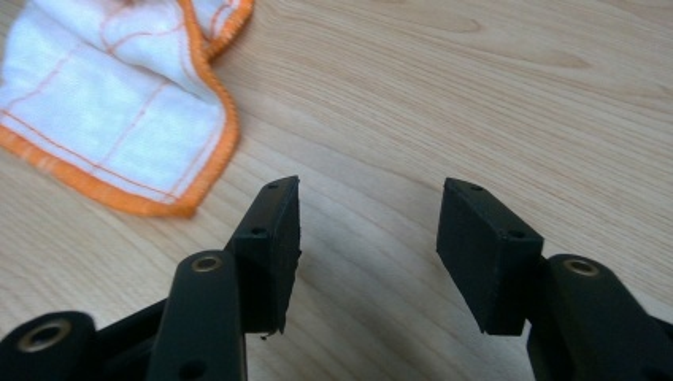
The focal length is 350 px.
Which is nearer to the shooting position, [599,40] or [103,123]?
[103,123]

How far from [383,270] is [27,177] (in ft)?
0.46

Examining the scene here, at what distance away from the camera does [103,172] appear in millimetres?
131

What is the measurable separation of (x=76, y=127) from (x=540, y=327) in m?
0.17

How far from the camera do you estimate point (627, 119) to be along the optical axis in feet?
0.45

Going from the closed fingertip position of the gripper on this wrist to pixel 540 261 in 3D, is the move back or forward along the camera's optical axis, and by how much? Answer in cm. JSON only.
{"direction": "back", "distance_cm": 4.4}

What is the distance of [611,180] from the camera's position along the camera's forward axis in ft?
0.41

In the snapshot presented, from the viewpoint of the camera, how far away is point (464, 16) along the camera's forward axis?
0.17 m

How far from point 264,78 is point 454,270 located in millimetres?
115

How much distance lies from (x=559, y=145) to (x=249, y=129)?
12.3 centimetres

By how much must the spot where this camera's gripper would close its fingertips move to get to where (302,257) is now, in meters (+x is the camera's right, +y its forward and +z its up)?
(-0.020, 0.002, -0.016)

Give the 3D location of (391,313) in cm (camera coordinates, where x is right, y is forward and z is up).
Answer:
(1.7, 10.5, -3.8)

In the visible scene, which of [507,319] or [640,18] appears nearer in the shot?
[507,319]

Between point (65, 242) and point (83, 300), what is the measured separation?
0.02 metres

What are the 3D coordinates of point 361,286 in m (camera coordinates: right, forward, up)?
(0.008, 0.109, -0.030)

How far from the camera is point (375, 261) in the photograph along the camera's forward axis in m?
0.11

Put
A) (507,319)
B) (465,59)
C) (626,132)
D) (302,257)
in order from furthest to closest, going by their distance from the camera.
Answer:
(465,59) → (626,132) → (302,257) → (507,319)

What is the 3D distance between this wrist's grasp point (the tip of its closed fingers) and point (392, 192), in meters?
0.02

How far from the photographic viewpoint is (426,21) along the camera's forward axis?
0.17 m

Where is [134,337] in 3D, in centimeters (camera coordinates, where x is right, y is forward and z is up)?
(-3.7, 6.3, -2.7)

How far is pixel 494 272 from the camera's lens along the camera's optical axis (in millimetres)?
70

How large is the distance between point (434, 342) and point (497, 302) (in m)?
0.04

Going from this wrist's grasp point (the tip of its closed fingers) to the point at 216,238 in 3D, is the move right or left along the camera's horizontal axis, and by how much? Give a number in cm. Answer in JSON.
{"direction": "left", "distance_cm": 5.0}

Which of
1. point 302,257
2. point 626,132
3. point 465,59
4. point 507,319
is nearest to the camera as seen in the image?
point 507,319

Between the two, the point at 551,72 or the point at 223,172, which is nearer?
the point at 223,172

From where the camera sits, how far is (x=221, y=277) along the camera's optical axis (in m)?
0.06

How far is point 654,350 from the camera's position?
4.7cm
